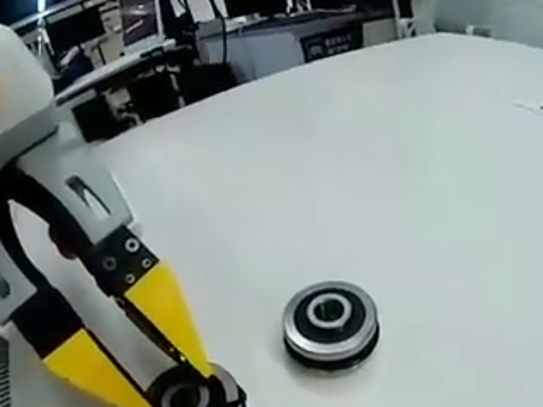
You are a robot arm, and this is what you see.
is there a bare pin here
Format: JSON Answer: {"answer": false}
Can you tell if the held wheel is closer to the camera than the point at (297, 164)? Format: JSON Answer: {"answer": true}
